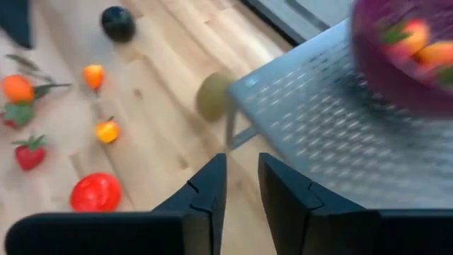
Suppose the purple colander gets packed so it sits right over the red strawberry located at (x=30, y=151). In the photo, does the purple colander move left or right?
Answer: left
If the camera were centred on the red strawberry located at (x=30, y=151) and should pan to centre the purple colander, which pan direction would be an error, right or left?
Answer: left
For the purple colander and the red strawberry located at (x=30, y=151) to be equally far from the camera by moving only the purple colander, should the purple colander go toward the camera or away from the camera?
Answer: away from the camera
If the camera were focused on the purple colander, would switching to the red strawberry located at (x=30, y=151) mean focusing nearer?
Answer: no
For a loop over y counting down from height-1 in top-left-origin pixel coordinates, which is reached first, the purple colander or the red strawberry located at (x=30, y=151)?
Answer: the red strawberry
